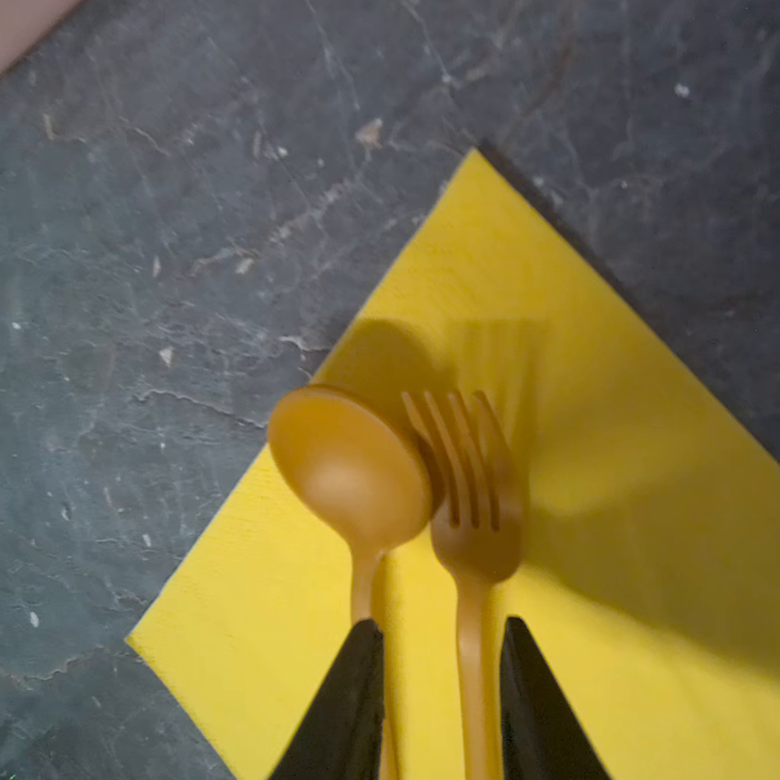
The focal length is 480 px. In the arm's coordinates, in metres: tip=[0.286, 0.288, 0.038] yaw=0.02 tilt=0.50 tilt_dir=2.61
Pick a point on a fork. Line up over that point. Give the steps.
Fork: pixel (474, 489)
Where the gripper would land: (469, 597)
Offset right in the image ≈ 0.001 m
Offset up in the image ≈ 0.026 m
Image right, in the arm's axes = (cos(yaw), sin(yaw)) = (cos(0.02), sin(0.02)) = (1.000, 0.020)
Image up, in the arm's axes = (-sin(yaw), cos(yaw)) = (-0.020, 1.000)
Move = offset right × image right + offset up × image up = 0.001 × (1.000, 0.020) + 0.026 × (-0.020, 1.000) = (0.000, 0.026) m
Target = tip + move = (0.286, 0.288) + (0.000, 0.026) = (0.286, 0.314) m
Length of the move = √(0.000² + 0.026²) = 0.026 m
Lined up before the move (within 0.02 m)? 0.026 ≥ 0.02, so no
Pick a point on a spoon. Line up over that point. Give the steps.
Spoon: pixel (354, 473)
Where the gripper would land: (469, 597)
Offset right in the image ≈ -0.025 m
Offset up in the image ≈ 0.028 m
Image right, in the arm's axes = (cos(yaw), sin(yaw)) = (cos(0.02), sin(0.02)) = (1.000, 0.020)
Image up, in the arm's axes = (-sin(yaw), cos(yaw)) = (-0.020, 1.000)
Move = offset right × image right + offset up × image up = -0.025 × (1.000, 0.020) + 0.028 × (-0.020, 1.000) = (-0.026, 0.028) m
Target = tip + move = (0.286, 0.288) + (-0.026, 0.028) = (0.260, 0.316) m
Length of the move = √((-0.026)² + 0.028²) = 0.038 m
Lined up before the move (within 0.02 m)? 0.038 ≥ 0.02, so no
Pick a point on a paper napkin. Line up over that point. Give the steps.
Paper napkin: pixel (659, 563)
Where the gripper would land: (469, 597)
Offset right in the image ≈ 0.038 m
Offset up in the image ≈ 0.014 m
Image right, in the arm's axes = (cos(yaw), sin(yaw)) = (cos(0.02), sin(0.02)) = (1.000, 0.020)
Image up, in the arm's axes = (-sin(yaw), cos(yaw)) = (-0.020, 1.000)
Move = offset right × image right + offset up × image up = 0.038 × (1.000, 0.020) + 0.014 × (-0.020, 1.000) = (0.038, 0.015) m
Target = tip + move = (0.286, 0.288) + (0.038, 0.015) = (0.324, 0.303) m
Length of the move = √(0.038² + 0.015²) = 0.041 m
Lined up before the move (within 0.02 m)? 0.041 ≥ 0.02, so no
